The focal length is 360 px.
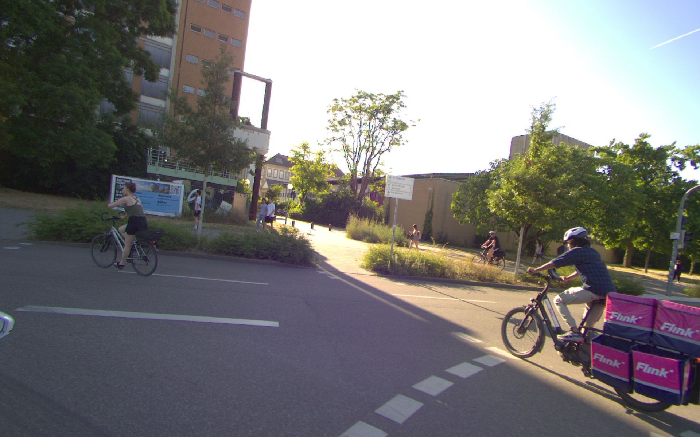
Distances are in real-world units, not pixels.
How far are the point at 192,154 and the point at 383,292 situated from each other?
6.93 meters

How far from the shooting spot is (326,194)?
47781 millimetres

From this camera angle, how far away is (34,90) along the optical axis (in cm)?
1737

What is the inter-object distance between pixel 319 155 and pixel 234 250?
33.6 metres

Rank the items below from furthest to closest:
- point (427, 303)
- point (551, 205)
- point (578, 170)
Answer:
point (578, 170) > point (551, 205) > point (427, 303)

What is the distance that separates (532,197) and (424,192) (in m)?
20.4

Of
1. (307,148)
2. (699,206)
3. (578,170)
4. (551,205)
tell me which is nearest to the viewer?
(551,205)

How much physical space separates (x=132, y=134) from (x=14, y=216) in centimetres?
1507

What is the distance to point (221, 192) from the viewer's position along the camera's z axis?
69.5 ft

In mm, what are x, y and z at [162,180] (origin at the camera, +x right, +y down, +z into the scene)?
(-10491, -2542, 19898)

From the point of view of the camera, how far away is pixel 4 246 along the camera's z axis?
8663mm

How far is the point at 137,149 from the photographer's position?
2613 centimetres

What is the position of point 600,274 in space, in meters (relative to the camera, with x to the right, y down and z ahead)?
(2.90, 0.52, 4.20)

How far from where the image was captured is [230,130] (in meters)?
10.6

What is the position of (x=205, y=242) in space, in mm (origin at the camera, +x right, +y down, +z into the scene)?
(-4802, 446, 11839)

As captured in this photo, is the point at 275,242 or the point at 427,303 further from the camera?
the point at 275,242

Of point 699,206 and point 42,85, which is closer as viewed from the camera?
point 42,85

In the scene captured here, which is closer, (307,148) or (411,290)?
(411,290)

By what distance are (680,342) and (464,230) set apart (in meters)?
32.1

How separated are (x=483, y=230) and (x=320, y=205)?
27.0 metres

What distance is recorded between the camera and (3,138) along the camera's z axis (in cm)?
1673

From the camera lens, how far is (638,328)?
3693 millimetres

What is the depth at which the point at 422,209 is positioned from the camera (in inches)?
1352
